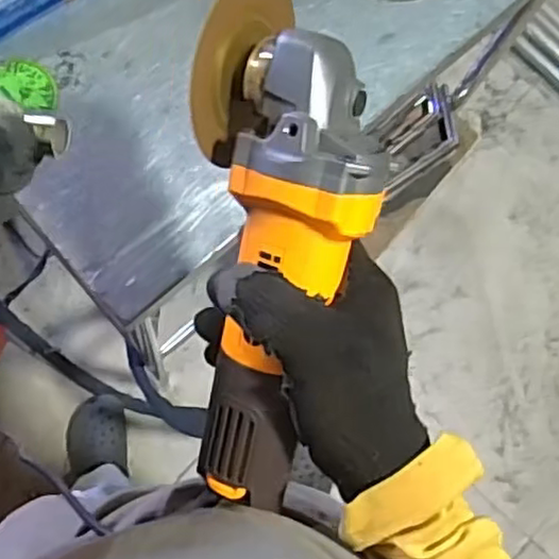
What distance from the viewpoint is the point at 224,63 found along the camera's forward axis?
35.7 cm

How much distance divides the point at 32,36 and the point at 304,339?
0.41m

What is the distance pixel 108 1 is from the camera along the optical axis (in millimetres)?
613

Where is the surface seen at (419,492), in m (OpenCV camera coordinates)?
(0.070, 0.107, 0.358)

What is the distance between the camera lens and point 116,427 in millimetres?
1357

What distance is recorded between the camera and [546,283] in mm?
1559

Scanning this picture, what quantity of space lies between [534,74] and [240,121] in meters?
1.48

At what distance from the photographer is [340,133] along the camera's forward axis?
34.8cm

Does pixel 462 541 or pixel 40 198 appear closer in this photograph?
pixel 462 541

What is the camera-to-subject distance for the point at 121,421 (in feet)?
4.50

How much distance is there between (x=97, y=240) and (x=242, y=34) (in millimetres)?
263

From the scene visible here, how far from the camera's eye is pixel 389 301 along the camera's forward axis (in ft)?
1.27

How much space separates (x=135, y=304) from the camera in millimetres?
570

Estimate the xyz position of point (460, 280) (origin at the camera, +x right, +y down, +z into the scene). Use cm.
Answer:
(38.1, 0.2, 152.8)

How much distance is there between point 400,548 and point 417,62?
0.44 m

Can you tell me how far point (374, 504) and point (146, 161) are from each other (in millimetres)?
358

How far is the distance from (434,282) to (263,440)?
118.2 centimetres

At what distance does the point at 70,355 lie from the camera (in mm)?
1421

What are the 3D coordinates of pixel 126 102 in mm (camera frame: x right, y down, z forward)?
(-130, -150, 600)
